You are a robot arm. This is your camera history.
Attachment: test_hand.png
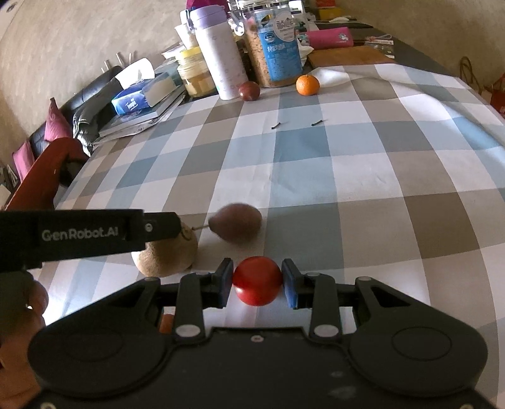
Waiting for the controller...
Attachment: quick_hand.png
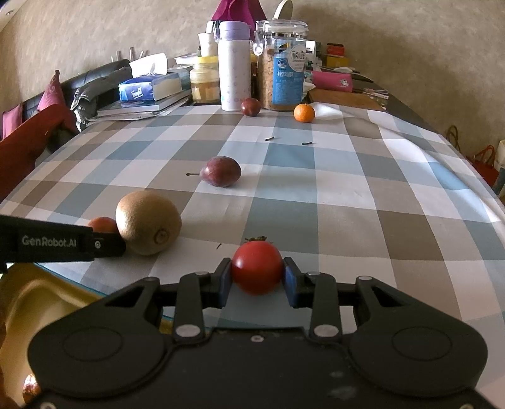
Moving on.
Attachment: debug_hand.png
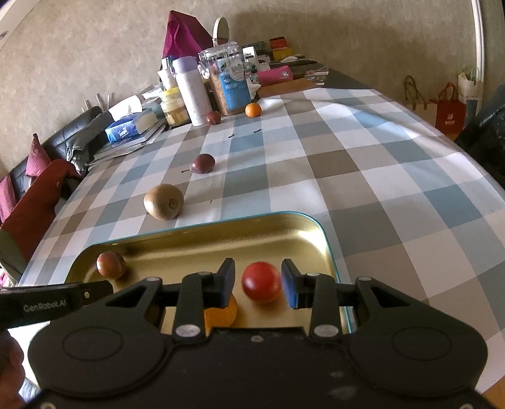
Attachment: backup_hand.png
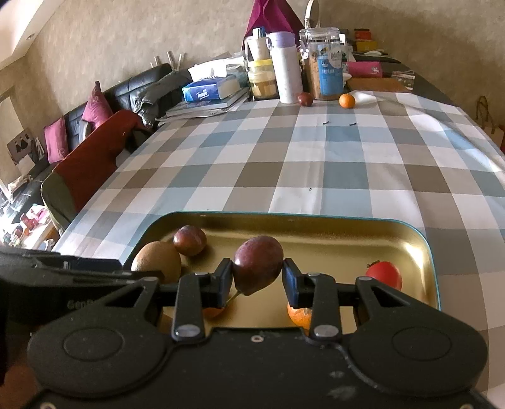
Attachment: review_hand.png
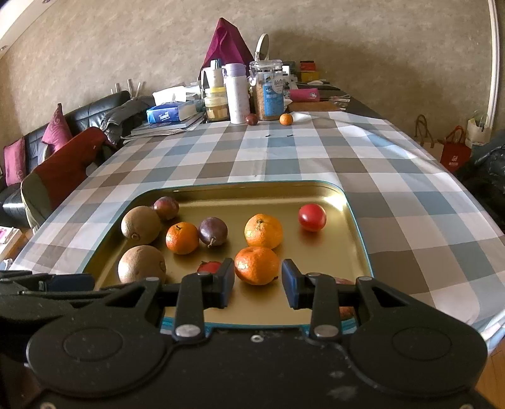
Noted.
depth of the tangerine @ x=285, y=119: 64.2 centimeters
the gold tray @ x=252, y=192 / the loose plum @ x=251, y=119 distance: 39.6 centimeters
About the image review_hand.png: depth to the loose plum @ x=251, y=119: 66.1 centimeters
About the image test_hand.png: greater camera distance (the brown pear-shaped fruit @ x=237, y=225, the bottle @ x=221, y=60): the bottle
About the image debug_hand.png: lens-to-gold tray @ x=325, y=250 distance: 20.2 centimeters
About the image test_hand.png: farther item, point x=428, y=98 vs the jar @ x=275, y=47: the jar @ x=275, y=47
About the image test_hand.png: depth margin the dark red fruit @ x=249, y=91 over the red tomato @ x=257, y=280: 24.3 centimeters
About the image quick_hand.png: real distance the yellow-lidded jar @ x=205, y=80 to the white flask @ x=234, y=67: 10.6 centimeters
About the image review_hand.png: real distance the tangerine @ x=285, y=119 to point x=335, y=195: 40.4 centimeters
